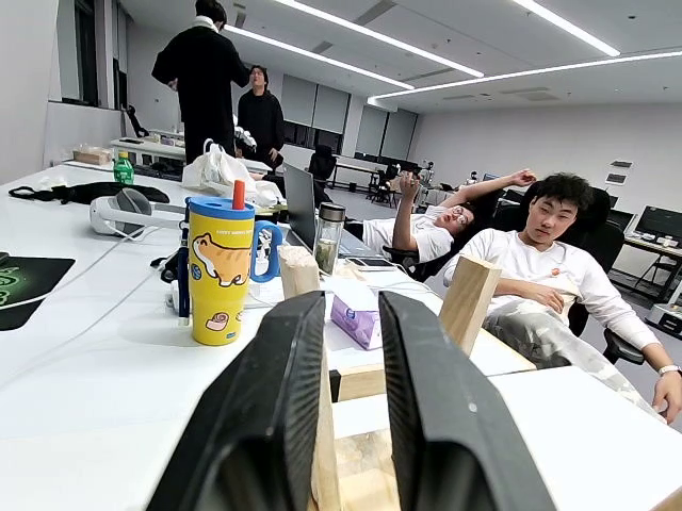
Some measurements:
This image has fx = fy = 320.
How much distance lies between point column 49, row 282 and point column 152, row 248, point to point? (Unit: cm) 24.2 cm.
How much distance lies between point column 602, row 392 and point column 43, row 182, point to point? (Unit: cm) 162.4 cm.
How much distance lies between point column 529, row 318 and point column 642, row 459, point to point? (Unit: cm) 41.2 cm.
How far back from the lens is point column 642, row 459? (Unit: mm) 406 mm.
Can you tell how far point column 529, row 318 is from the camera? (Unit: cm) 79.0 cm.
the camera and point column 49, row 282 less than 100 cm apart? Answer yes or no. Yes.
